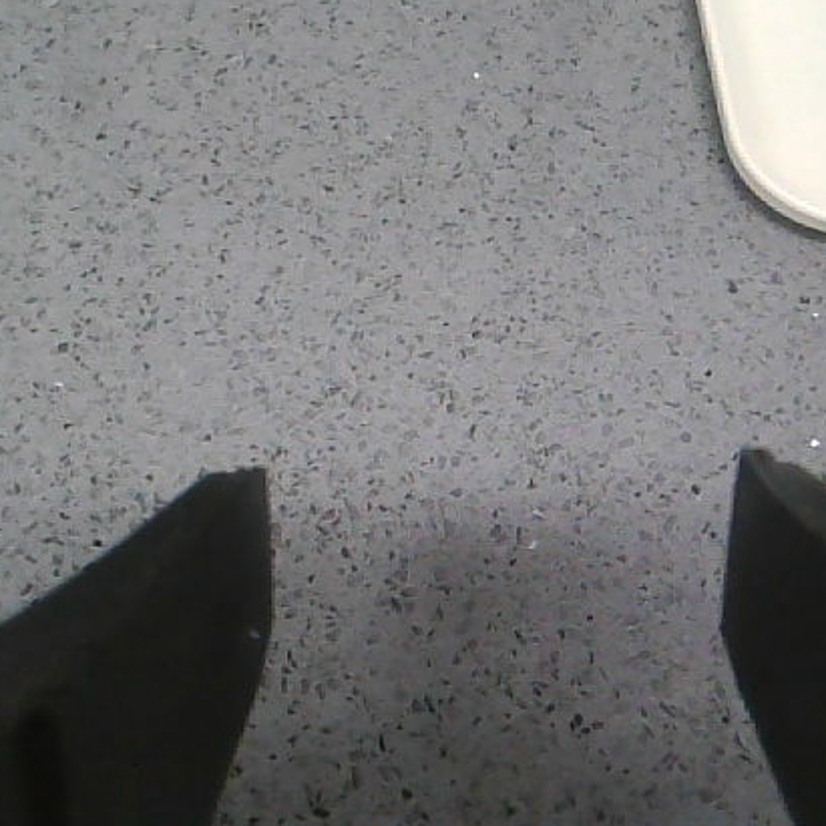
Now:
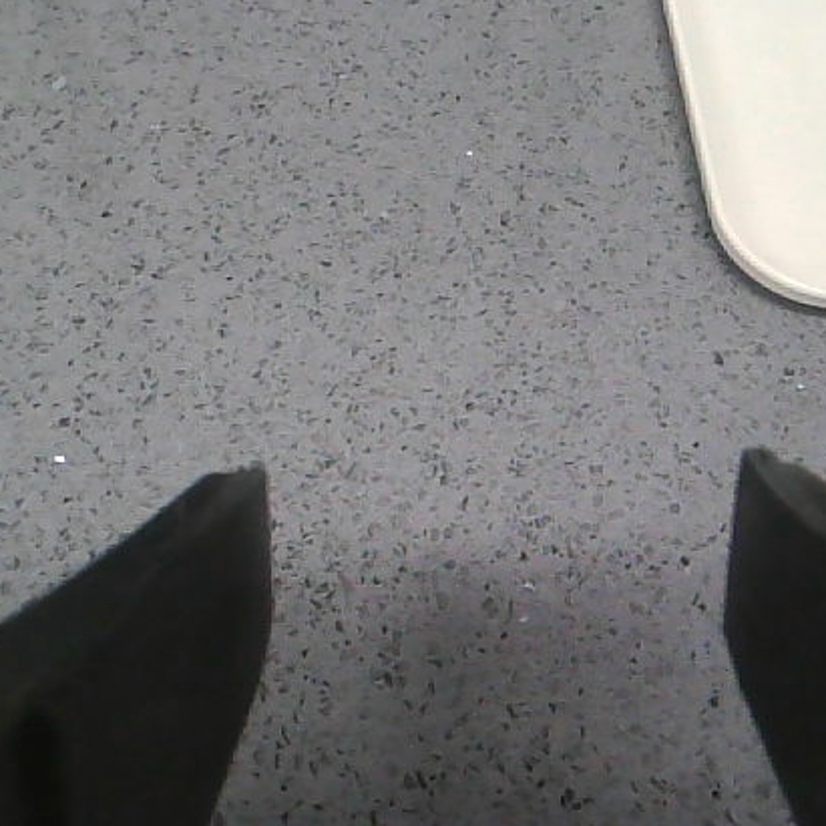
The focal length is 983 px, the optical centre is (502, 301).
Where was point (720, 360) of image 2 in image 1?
[734, 288]
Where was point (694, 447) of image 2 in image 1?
[706, 375]
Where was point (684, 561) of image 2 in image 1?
[695, 490]
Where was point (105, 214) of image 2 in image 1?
[100, 135]
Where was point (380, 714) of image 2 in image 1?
[388, 639]
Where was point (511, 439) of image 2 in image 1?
[519, 367]
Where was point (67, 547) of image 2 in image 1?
[68, 473]
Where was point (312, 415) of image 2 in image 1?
[316, 341]
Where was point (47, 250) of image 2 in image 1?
[41, 172]
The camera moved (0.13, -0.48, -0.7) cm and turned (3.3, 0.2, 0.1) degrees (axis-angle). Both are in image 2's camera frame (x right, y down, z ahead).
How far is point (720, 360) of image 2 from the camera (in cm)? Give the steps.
Match in image 1: (734, 288)
Lens distortion: small
Without the rotation = (734, 288) rotated by (-3.3, -0.2, -0.1) degrees = (731, 344)
Shift in y = 344 − 360 = -16 px
Pixels from centre = 344 − 301 = 43 px
Depth = (focal length × move down − pixels from centre × move ahead) ÷ shift = (983 × (-0.48) − 43 × (-0.7)) ÷ (-16) = (-471.84 − (-30.1)) ÷ (-16) = -441.74 ÷ (-16) = 27.6 cm
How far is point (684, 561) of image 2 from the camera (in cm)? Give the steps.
Match in image 1: (695, 490)
Lens distortion: small
Without the rotation = (695, 490) rotated by (-3.3, -0.2, -0.1) degrees = (694, 549)
Shift in y = 549 − 561 = -12 px
Pixels from centre = 549 − 301 = 248 px
Depth = (focal length × move down − pixels from centre × move ahead) ÷ shift = (983 × (-0.48) − 248 × (-0.7)) ÷ (-12) = (-471.84 − (-173.6)) ÷ (-12) = -298.24 ÷ (-12) = 24.9 cm
